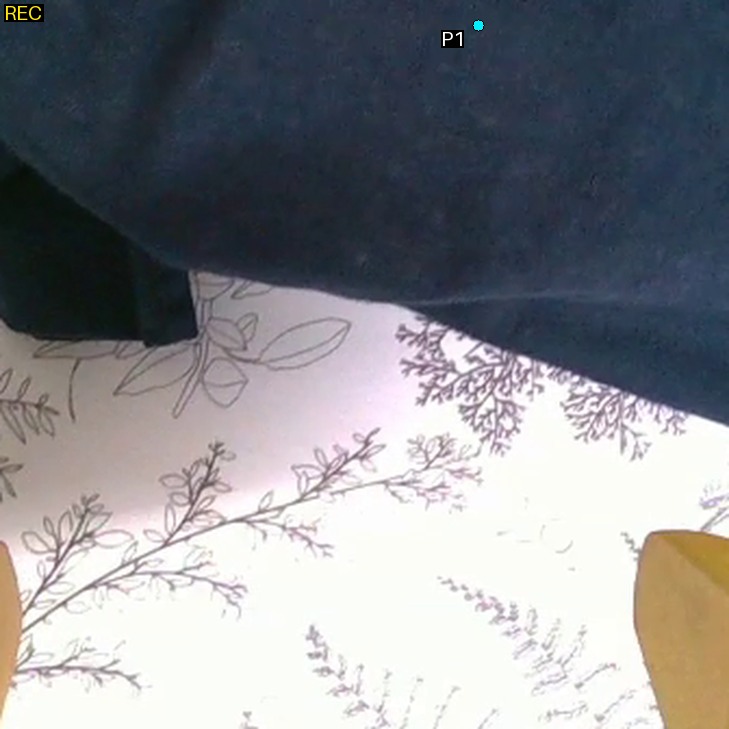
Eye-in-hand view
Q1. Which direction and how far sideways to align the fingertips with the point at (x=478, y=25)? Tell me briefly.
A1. 2.9 cm right.

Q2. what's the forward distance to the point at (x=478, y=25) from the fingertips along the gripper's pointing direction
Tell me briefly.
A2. Looks like 9.0 cm.

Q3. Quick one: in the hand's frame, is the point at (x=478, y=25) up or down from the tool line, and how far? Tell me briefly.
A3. Should be 4.3 cm up.

